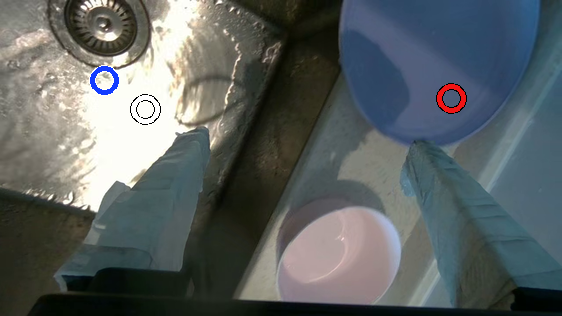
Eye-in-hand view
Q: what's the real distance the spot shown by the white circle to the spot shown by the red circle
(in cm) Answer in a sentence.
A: Between the spot shown by the white circle and the spot shown by the red circle, the distance is 39.9 centimeters.
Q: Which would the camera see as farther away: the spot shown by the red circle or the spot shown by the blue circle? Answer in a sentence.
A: Checking the spot shown by the red circle against the spot shown by the blue circle, the farther from the camera turns out to be the spot shown by the blue circle.
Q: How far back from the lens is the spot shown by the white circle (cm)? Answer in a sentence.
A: The distance between the lens and the spot shown by the white circle is 42.7 centimeters.
